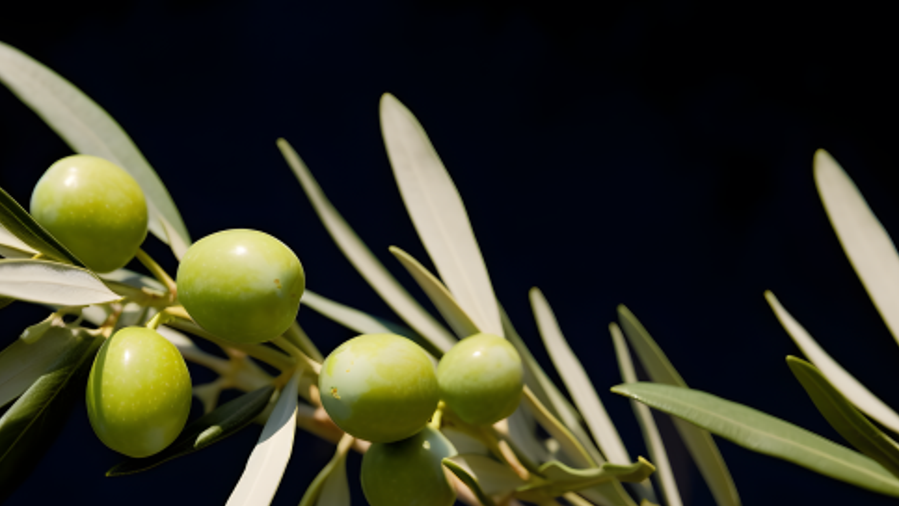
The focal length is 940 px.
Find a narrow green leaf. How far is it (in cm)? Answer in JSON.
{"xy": [769, 436], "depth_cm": 16.4}
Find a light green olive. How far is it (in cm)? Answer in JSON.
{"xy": [138, 393], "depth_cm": 14.0}
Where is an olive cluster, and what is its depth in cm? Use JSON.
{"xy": [259, 313], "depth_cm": 14.5}
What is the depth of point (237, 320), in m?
0.145
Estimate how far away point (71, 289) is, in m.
0.144
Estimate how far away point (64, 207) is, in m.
0.153
